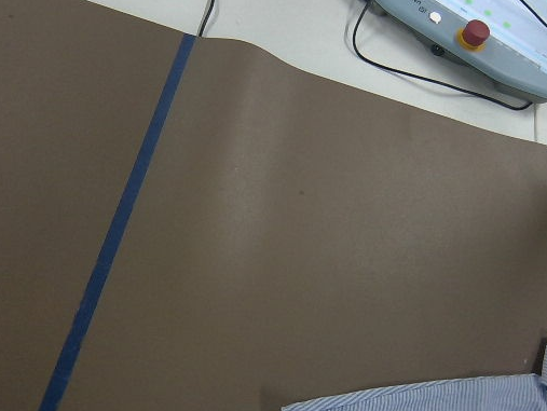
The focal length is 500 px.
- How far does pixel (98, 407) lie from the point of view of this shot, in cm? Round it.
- 29cm, roughly.
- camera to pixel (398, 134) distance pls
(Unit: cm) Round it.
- The camera is 43cm from pixel (398, 134).
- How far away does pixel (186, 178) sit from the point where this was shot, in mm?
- 368mm from the camera.
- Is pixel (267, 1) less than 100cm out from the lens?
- Yes.
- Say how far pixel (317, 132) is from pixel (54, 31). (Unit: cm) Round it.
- roughly 22cm
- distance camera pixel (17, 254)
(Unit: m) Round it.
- About 0.32m from the camera.
